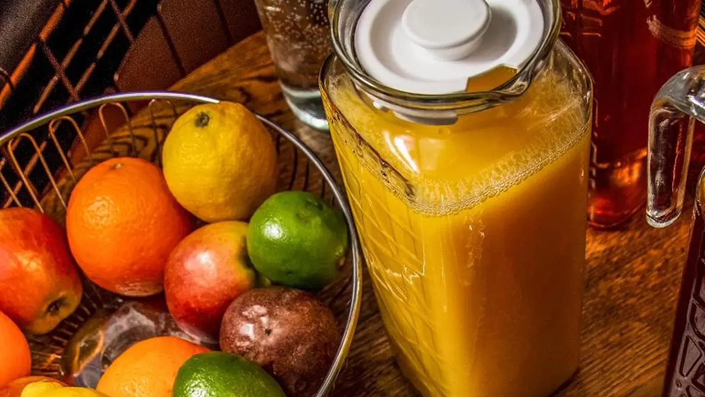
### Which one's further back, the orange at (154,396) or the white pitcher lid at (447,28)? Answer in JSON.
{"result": "orange"}

